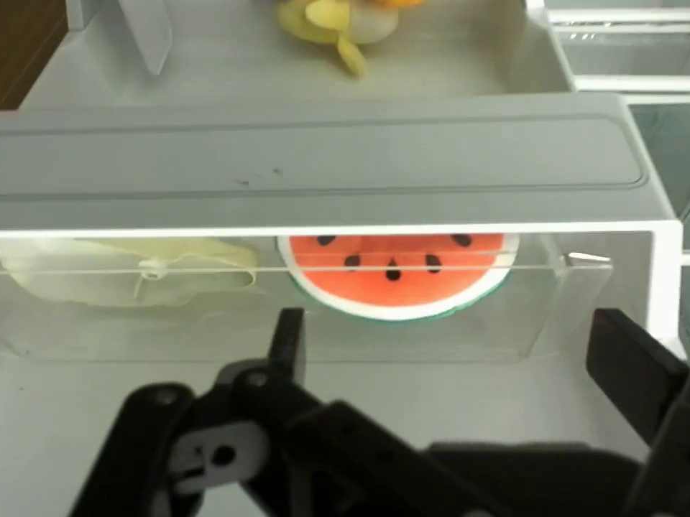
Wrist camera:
Operator: closer one? the surface at (573, 373) / the surface at (673, 341)
Answer in a sentence.
Robot: Checking the surface at (573, 373) against the surface at (673, 341), the one with less depth is the surface at (673, 341).
Operator: closer one? the surface at (545, 207) / the watermelon plush toy at (394, 280)
Answer in a sentence.
Robot: Checking the surface at (545, 207) against the watermelon plush toy at (394, 280), the one with less depth is the surface at (545, 207).
Operator: closer one? the surface at (131, 374) / the surface at (162, 434)
Answer in a sentence.
Robot: Checking the surface at (131, 374) against the surface at (162, 434), the one with less depth is the surface at (162, 434).
Operator: closer one? the surface at (342, 310) / the surface at (433, 40)
Answer in a sentence.
Robot: Checking the surface at (342, 310) against the surface at (433, 40), the one with less depth is the surface at (342, 310).
Operator: How long would a straight line from the watermelon plush toy at (394, 280) to the surface at (673, 341) be in centimetres? Answer in a sentence.
Robot: The straight-line distance between the watermelon plush toy at (394, 280) and the surface at (673, 341) is 14.3 centimeters.
